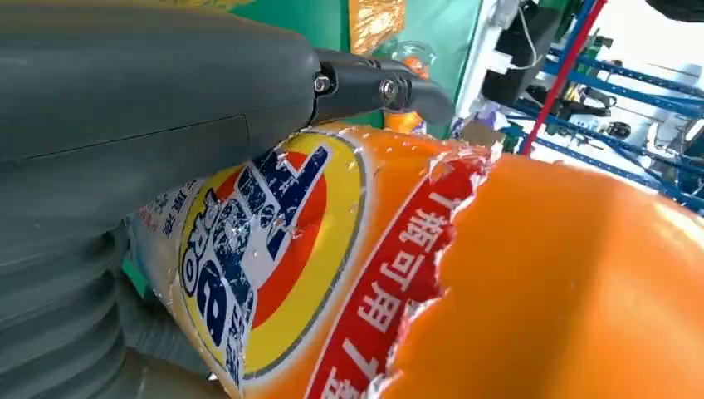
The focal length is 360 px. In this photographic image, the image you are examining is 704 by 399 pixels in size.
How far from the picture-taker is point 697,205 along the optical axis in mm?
2097
